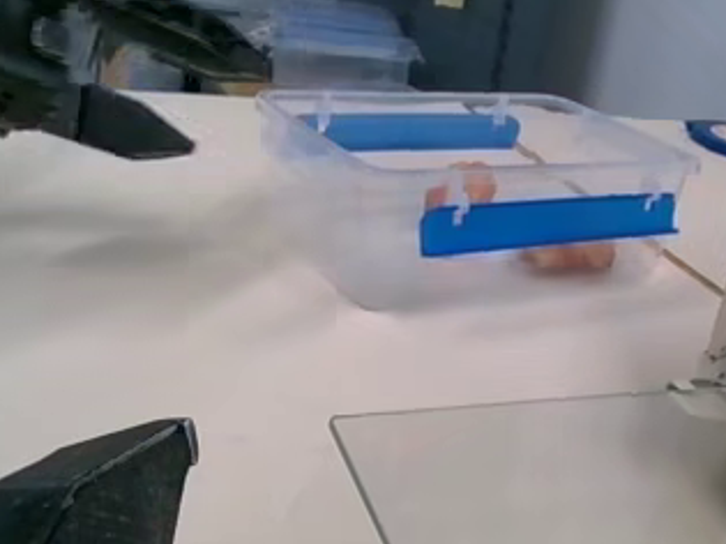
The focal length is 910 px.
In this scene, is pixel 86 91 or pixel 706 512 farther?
pixel 86 91

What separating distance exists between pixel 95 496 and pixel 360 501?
21.6 centimetres

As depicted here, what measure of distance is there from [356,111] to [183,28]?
0.406 ft

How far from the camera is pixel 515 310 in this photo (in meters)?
0.429

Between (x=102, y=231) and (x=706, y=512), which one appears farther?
(x=102, y=231)

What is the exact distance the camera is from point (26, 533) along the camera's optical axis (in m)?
0.070

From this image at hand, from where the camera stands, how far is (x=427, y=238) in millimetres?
388

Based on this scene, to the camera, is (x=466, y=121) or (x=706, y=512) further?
(x=466, y=121)

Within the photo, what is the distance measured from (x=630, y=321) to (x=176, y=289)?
0.697 feet

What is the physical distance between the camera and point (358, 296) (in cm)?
41.9

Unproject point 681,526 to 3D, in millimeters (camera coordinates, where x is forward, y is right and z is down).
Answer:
(278, 103, 82)

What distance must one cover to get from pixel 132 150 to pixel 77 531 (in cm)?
37.8

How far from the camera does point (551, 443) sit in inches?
12.65

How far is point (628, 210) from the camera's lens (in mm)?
439

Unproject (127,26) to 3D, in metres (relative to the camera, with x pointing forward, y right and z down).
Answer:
(0.397, -0.094, -0.099)

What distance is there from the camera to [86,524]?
7.5 cm

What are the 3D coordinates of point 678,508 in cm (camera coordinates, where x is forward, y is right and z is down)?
(28.8, 10.5, 7.8)

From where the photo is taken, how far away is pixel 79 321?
0.386m

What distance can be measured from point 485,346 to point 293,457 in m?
0.119

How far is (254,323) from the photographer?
0.399 metres

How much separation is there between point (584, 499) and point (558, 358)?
105mm
